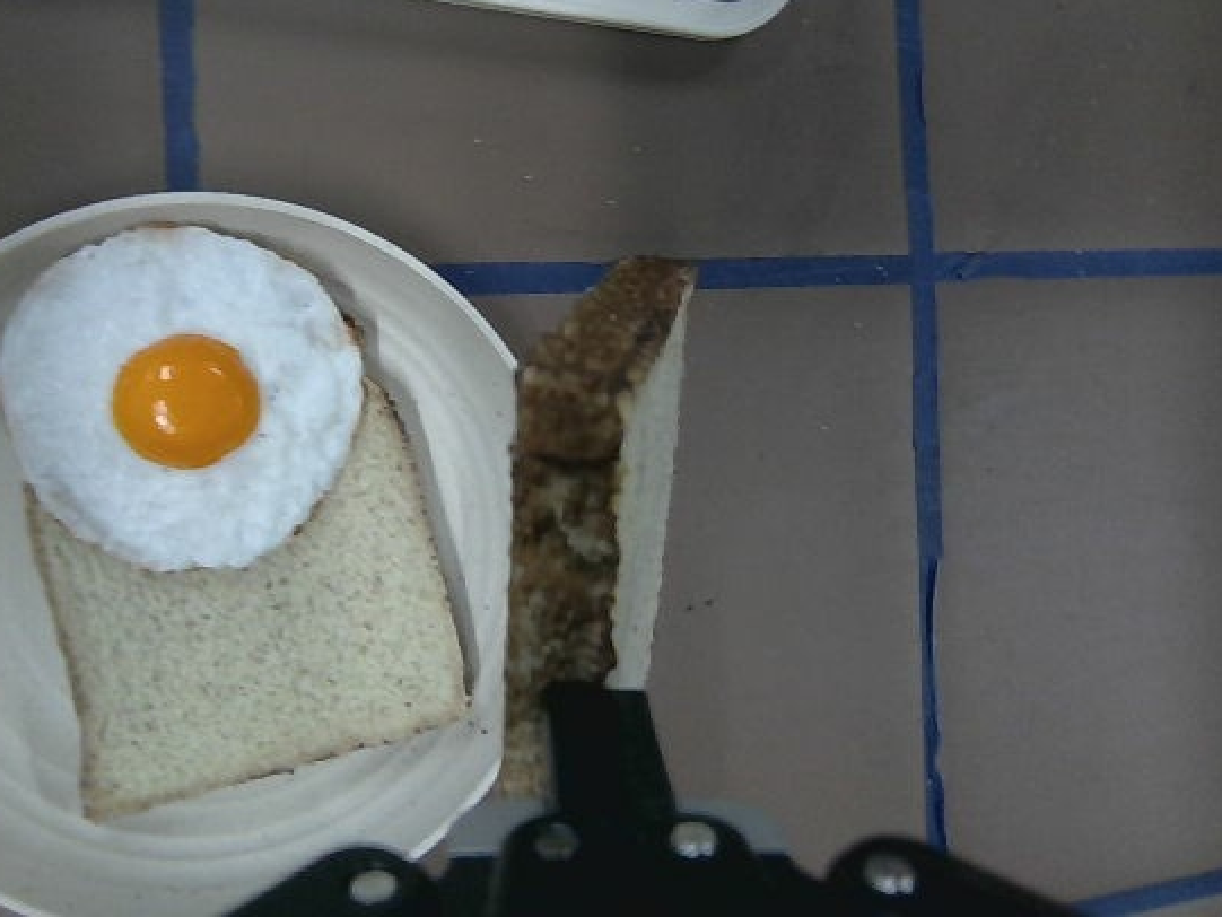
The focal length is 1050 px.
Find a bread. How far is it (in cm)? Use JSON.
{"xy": [211, 678], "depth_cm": 28.3}
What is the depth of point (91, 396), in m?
0.27
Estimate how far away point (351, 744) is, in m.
0.29
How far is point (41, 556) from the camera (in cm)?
27.3
